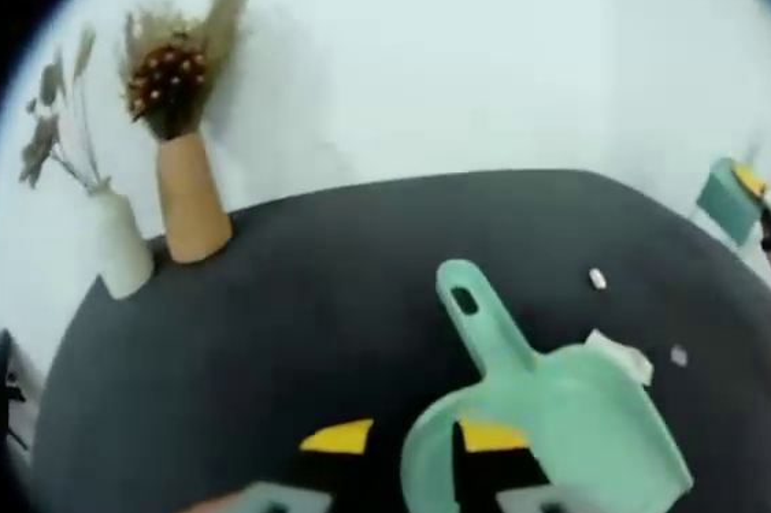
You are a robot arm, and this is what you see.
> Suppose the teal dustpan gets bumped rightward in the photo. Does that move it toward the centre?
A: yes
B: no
B
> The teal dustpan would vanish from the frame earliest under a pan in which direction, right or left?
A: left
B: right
A
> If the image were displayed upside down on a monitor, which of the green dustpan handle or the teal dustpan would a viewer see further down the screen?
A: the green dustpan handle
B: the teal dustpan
A
